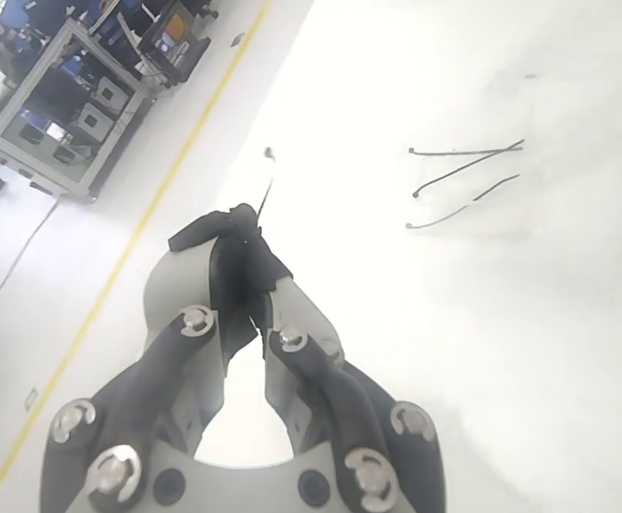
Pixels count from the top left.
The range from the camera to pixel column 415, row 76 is 0.433 metres.
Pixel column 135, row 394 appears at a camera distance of 0.069 metres.
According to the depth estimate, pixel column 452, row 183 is 0.343 metres from the camera.
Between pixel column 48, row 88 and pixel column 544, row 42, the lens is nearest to pixel column 544, row 42.
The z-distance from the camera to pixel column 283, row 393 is 0.088 metres.
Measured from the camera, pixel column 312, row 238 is 0.399 metres away.
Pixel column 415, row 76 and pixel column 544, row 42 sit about 0.118 metres from each other.
